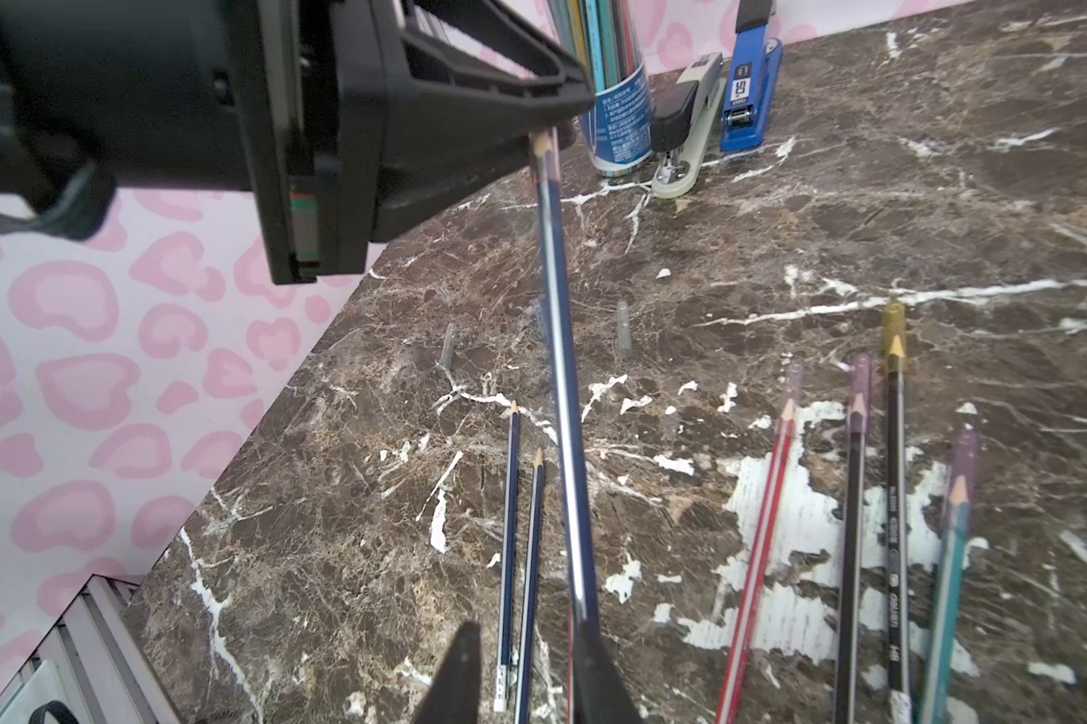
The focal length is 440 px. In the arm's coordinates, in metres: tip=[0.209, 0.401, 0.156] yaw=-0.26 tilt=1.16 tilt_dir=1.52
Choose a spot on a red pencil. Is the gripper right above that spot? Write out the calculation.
Red pencil: pixel (729, 705)
Spot straight below the gripper: (661, 707)
Error right in the image ≈ 0.029 m
Error up in the image ≈ -0.001 m
Image right, in the arm's axes = (cos(yaw), sin(yaw)) = (cos(-0.26), sin(-0.26)) = (0.966, -0.257)
Image up, in the arm's axes = (-sin(yaw), cos(yaw)) = (0.257, 0.966)
Move = error right × image right + error up × image up = 0.029 × (0.966, -0.257) + (-0.001) × (0.257, 0.966) = (0.028, -0.008) m
Goal = tip + move = (0.209, 0.401) + (0.028, -0.008) = (0.237, 0.393) m
Length of the move = √(0.028² + (-0.008)²) = 0.029 m
Lined up (within 0.02 m)? 0.029 ≥ 0.02, so no
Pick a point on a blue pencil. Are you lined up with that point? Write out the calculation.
Blue pencil: pixel (960, 489)
Spot straight below the gripper: (661, 707)
Error right in the image ≈ 0.143 m
Error up in the image ≈ 0.071 m
Image right, in the arm's axes = (cos(yaw), sin(yaw)) = (cos(-0.26), sin(-0.26)) = (0.966, -0.257)
Image up, in the arm's axes = (-sin(yaw), cos(yaw)) = (0.257, 0.966)
Move = error right × image right + error up × image up = 0.143 × (0.966, -0.257) + 0.071 × (0.257, 0.966) = (0.156, 0.032) m
Goal = tip + move = (0.209, 0.401) + (0.156, 0.032) = (0.365, 0.433) m
Length of the move = √(0.156² + 0.032²) = 0.159 m
Lined up (within 0.02 m)? 0.159 ≥ 0.02, so no
